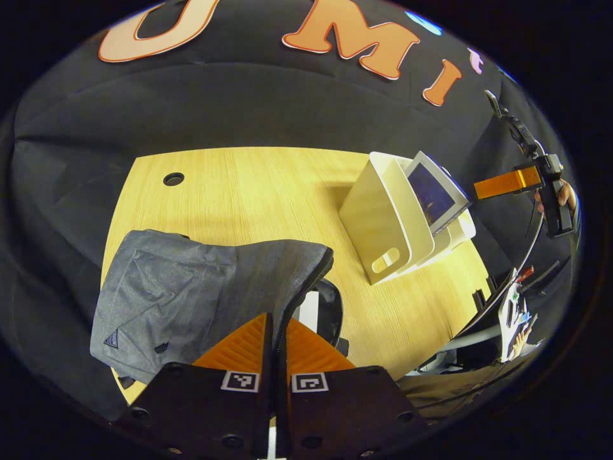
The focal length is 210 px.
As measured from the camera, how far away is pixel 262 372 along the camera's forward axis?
69mm

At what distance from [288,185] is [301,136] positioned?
0.22 meters

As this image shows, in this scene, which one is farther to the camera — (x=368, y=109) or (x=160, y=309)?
(x=368, y=109)

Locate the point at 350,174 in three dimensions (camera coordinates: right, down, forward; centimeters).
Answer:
(14.6, -19.8, 62.1)

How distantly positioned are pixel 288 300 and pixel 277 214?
1.127 feet

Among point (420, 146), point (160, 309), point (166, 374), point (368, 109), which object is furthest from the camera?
point (420, 146)

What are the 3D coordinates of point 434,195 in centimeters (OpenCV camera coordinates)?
(29.1, -8.7, 38.8)

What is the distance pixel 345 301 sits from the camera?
1.226ft

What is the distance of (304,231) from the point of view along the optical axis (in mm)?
444

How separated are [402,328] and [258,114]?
0.69 metres

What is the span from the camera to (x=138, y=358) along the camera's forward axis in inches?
6.56

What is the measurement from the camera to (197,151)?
0.50 metres

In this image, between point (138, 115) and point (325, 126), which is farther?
point (325, 126)

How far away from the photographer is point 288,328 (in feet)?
0.38

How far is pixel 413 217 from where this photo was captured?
14.99 inches

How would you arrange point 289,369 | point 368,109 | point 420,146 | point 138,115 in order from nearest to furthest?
point 289,369
point 138,115
point 368,109
point 420,146

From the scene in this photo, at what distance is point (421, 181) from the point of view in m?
0.41

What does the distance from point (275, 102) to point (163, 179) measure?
376mm

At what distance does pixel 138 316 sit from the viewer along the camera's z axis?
0.683ft

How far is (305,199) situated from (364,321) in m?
0.34

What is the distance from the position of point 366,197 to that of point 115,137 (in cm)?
68.1

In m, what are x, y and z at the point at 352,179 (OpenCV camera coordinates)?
(0.147, -0.174, 0.606)

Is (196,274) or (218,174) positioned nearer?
(196,274)
